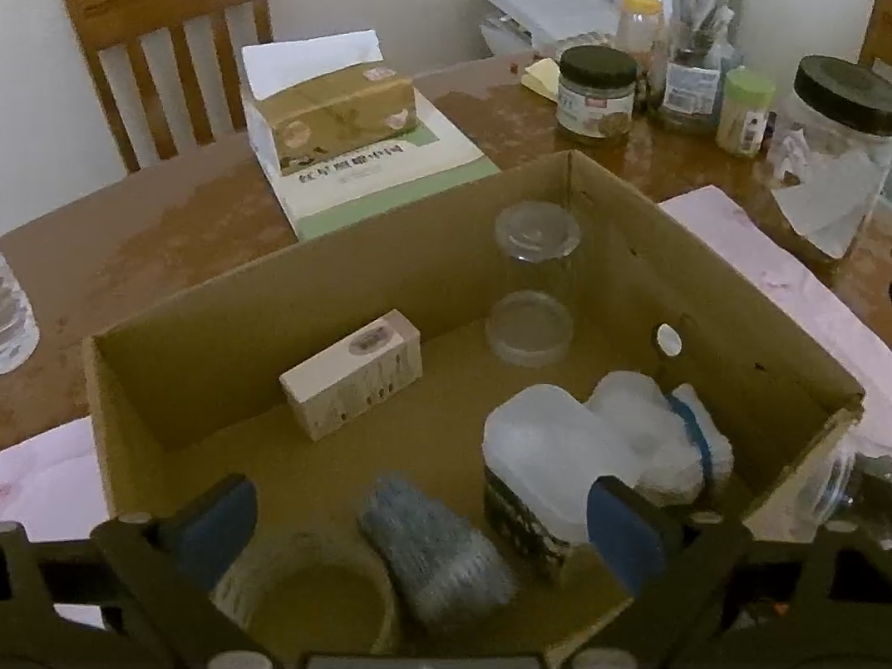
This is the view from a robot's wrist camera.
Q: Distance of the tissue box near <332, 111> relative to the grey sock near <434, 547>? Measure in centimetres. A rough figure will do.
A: 37 cm
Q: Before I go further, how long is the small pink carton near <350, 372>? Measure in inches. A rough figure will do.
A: 3 in
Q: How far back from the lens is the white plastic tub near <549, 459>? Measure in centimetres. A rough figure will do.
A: 24 cm
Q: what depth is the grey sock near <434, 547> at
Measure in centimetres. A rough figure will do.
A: 24 cm
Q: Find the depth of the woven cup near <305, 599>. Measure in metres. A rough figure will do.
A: 0.28 m
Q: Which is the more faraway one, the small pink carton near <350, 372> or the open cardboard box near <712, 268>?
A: the small pink carton
